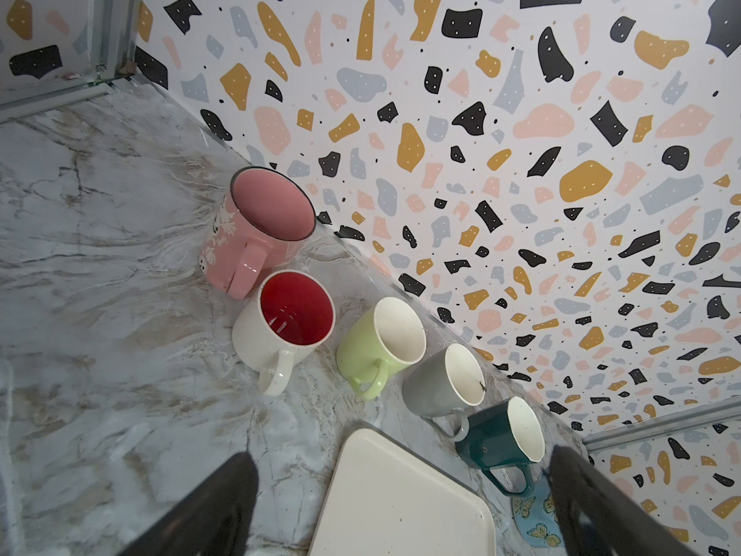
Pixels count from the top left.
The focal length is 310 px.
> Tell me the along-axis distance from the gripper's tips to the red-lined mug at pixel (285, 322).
259 millimeters
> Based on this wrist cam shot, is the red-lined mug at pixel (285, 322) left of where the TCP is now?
Yep
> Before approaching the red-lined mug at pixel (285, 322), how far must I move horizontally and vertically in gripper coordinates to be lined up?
145 millimeters to the left; 118 millimeters down
